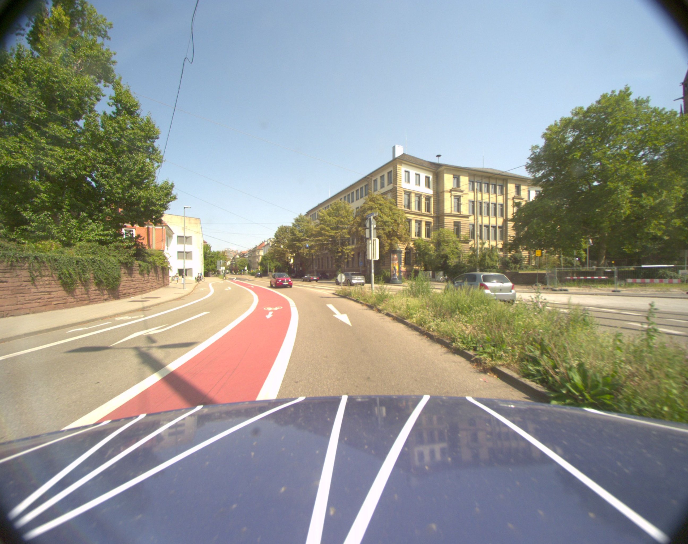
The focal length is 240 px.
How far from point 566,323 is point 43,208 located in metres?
26.3

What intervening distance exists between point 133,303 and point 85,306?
7.03 feet

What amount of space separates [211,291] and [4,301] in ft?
48.9

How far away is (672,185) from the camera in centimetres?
2497

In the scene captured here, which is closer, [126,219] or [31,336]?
[31,336]

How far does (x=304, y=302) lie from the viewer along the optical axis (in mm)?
13708

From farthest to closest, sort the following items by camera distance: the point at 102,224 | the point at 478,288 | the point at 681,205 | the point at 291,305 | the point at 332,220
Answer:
1. the point at 332,220
2. the point at 681,205
3. the point at 102,224
4. the point at 291,305
5. the point at 478,288

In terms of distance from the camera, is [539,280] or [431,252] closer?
[539,280]

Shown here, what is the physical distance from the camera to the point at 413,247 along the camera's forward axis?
132 feet

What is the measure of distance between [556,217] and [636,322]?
26.0 m

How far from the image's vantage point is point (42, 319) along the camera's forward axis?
31.0 ft

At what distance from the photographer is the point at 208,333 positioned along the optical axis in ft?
23.5

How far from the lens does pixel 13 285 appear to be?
30.0 feet

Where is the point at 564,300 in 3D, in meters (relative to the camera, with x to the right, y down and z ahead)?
(12.48, 1.48, 13.72)

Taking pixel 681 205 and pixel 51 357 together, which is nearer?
pixel 51 357

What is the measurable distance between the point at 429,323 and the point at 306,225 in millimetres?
54316

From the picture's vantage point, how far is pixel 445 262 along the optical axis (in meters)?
35.9

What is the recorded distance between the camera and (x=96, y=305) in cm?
1294

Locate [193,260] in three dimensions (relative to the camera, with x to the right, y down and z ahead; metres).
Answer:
(-33.03, -2.96, 52.47)

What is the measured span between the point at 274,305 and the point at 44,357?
26.1 feet

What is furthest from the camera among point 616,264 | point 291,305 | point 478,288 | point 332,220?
point 616,264

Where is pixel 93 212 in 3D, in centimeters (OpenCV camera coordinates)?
(-1906, -472, 1827)

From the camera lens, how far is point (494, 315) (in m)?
5.47
